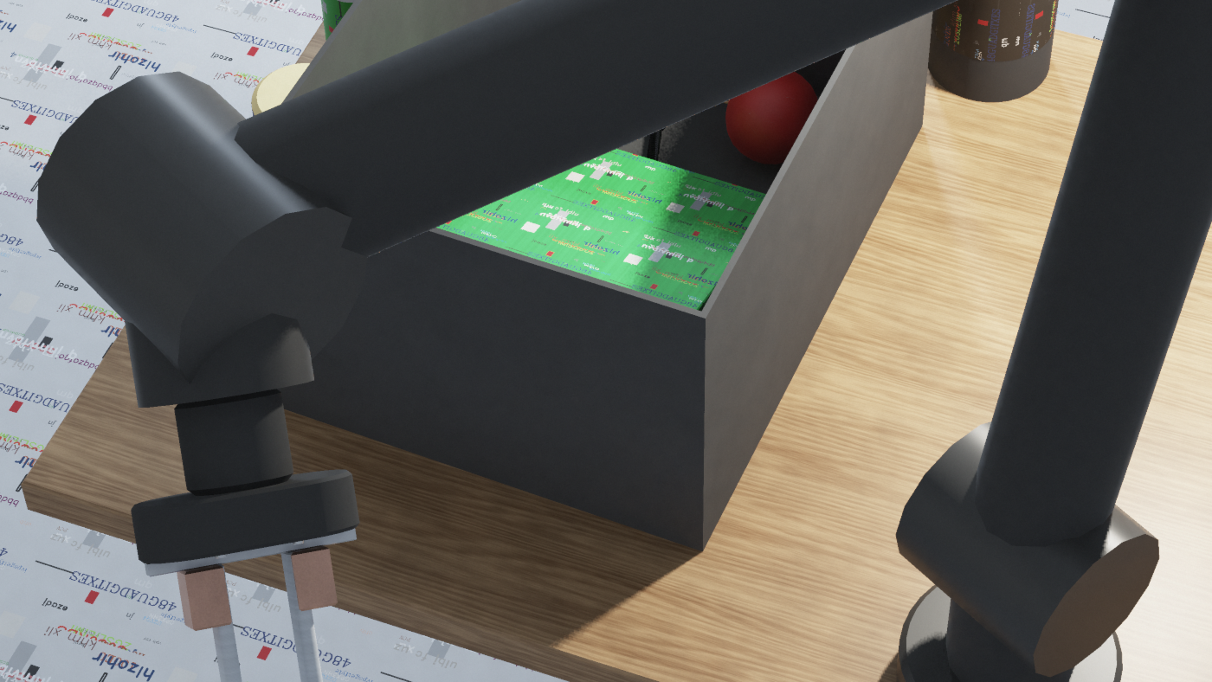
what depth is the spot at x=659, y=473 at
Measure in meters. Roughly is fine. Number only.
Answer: 1.8
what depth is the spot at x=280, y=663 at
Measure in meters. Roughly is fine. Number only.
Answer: 2.6
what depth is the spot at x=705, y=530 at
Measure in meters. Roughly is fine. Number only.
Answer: 1.8
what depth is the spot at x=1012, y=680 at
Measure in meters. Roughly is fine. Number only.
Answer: 1.7
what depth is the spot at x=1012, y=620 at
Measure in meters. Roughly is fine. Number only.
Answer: 1.6
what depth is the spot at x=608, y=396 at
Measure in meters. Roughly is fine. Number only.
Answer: 1.7
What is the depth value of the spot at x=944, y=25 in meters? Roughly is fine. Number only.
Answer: 2.0
